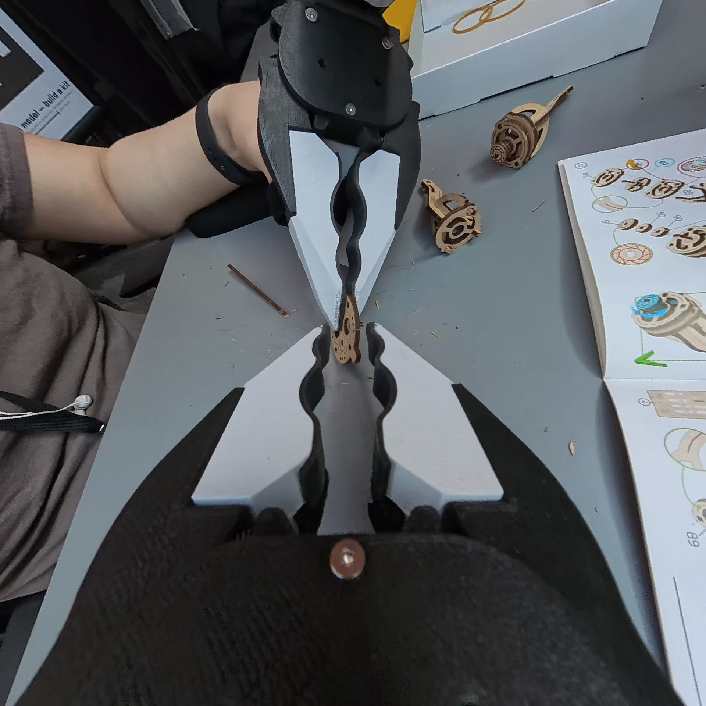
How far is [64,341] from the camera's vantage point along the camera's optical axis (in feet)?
0.965

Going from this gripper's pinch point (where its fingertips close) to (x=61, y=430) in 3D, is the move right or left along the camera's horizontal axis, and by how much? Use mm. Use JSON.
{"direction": "left", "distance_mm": 260}

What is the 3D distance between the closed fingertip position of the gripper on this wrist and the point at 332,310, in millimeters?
21

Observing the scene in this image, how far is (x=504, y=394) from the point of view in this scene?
14.5cm

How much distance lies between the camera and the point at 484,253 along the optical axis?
18.6 centimetres

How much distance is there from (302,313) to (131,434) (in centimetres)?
16.0

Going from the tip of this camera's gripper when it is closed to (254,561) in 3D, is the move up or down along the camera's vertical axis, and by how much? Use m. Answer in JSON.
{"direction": "down", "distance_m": 0.048}

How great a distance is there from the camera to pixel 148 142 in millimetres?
268

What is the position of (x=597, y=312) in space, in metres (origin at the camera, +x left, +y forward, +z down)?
(-0.113, 0.137, -0.019)

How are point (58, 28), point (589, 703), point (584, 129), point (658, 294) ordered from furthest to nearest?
point (58, 28)
point (584, 129)
point (658, 294)
point (589, 703)

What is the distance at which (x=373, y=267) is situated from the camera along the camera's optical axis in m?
0.170

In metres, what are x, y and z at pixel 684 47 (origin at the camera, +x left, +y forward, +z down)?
(-0.225, 0.201, -0.208)

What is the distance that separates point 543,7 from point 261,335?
1.345 ft

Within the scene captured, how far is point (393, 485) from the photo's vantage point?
7.1 cm

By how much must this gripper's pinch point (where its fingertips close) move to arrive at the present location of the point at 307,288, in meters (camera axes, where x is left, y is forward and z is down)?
(0.034, 0.077, -0.037)

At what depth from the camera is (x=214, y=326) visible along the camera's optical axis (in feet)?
0.816

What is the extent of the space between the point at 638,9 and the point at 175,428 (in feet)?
1.401

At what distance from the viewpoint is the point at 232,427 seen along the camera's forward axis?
0.263ft

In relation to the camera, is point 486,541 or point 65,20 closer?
point 486,541

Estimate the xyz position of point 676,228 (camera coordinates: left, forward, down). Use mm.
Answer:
(-153, 140, -59)

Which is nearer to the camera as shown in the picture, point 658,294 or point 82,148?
point 658,294

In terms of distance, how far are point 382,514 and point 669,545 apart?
4.00 inches

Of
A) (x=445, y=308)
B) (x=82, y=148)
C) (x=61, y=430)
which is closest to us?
(x=445, y=308)

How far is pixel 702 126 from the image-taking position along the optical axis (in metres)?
0.170

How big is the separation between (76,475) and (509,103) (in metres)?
0.507

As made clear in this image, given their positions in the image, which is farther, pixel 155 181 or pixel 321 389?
pixel 155 181

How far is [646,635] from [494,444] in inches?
3.70
